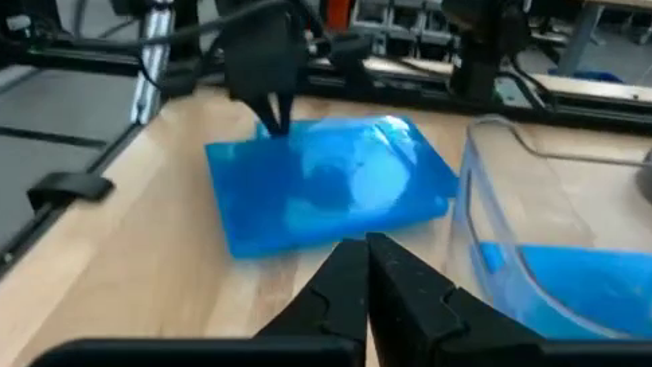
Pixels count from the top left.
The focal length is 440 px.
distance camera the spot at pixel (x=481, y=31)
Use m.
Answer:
0.473 m or so.
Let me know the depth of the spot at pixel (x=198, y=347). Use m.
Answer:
Approximately 0.036 m.
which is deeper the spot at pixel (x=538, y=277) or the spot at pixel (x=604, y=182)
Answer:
The spot at pixel (x=604, y=182), it's more distant.
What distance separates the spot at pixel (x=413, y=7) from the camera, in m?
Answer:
Roughly 1.913 m from the viewpoint.
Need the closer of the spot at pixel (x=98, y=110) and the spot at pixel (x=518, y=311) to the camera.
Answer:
The spot at pixel (x=518, y=311) is closer.
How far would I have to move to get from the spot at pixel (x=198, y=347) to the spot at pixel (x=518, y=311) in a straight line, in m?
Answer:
Best guess: 0.273 m.
